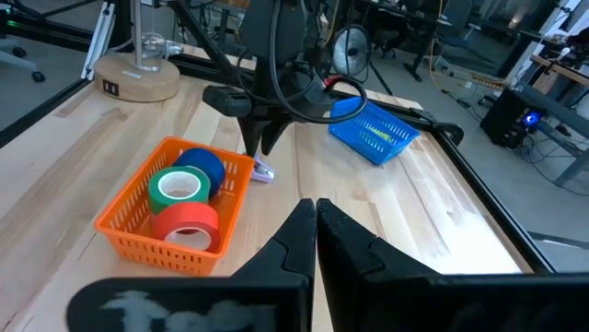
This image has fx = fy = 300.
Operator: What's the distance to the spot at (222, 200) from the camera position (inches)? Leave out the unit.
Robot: 15
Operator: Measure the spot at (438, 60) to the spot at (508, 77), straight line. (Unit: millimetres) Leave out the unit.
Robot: 983
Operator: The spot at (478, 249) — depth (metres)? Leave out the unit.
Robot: 0.44
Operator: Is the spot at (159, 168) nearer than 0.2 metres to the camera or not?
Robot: no
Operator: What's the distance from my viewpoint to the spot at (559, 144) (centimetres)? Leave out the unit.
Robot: 290
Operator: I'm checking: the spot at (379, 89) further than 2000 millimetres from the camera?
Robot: yes
